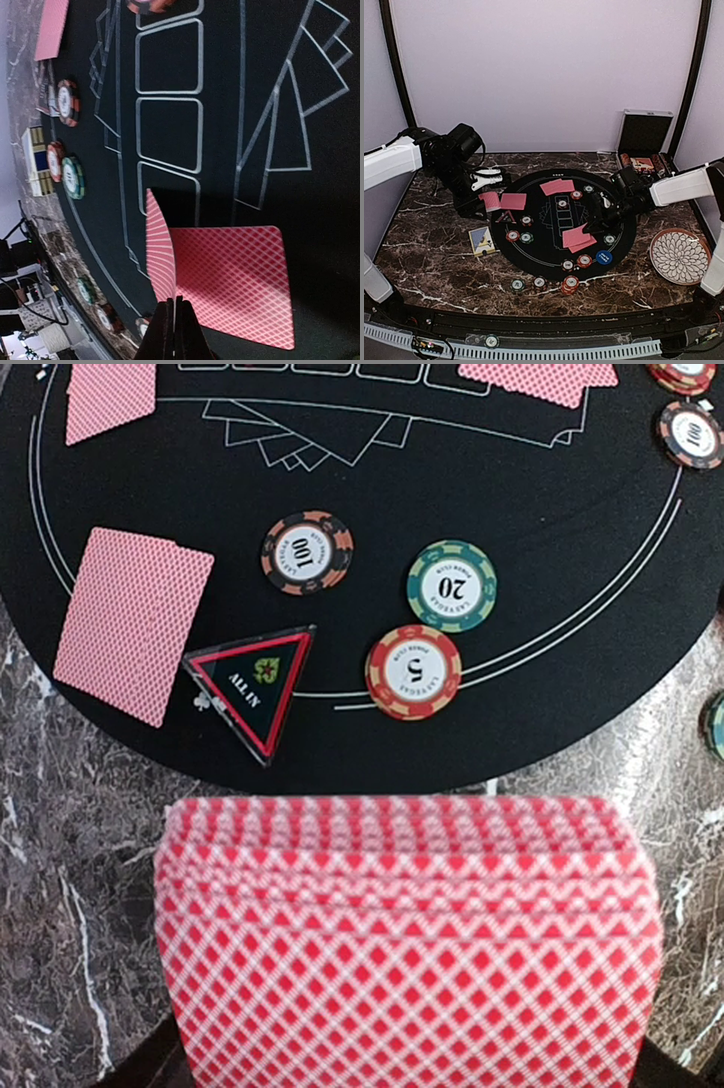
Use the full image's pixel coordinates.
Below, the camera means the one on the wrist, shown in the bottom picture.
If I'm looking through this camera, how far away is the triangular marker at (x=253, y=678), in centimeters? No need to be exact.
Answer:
Depth: 24 cm.
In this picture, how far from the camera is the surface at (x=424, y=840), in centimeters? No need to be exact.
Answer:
Depth: 6 cm.
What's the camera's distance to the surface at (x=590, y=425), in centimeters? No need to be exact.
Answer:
Roughly 21 cm.
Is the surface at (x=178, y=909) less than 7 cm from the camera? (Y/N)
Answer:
Y
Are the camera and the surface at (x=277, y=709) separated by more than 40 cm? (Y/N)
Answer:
N
